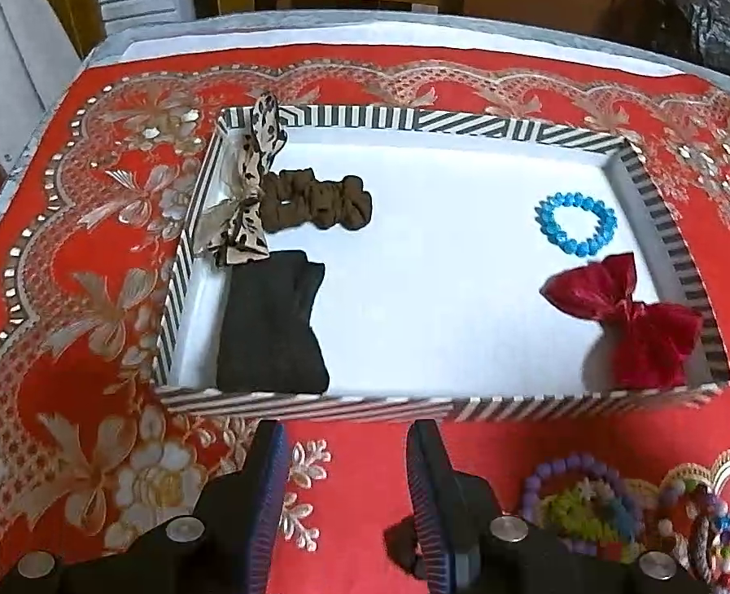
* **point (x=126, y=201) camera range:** 34.0 cm.
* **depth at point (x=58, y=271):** 30.0 cm.
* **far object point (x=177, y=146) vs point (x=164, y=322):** Point (x=177, y=146).
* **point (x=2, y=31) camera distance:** 57.6 cm.
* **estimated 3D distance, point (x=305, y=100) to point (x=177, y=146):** 12.0 cm.
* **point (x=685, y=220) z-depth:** 37.3 cm.
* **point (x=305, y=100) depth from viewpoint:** 42.0 cm.
